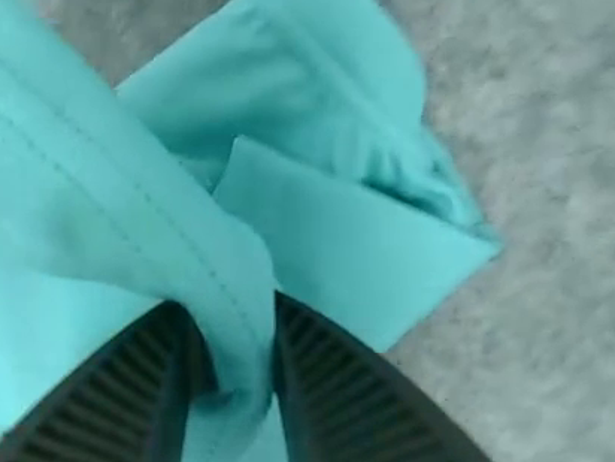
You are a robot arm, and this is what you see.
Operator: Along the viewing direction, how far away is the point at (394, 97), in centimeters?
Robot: about 19.6 centimeters
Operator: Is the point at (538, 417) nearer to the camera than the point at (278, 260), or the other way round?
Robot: the point at (278, 260)
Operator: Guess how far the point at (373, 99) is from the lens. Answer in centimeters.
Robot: about 19.5 centimeters
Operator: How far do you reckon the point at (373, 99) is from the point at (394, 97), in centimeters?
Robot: about 0.6 centimeters
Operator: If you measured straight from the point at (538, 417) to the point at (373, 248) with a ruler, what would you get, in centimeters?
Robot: about 8.5 centimeters
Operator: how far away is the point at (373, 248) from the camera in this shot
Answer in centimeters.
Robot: about 19.6 centimeters
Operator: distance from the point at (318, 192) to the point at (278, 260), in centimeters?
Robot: about 2.3 centimeters
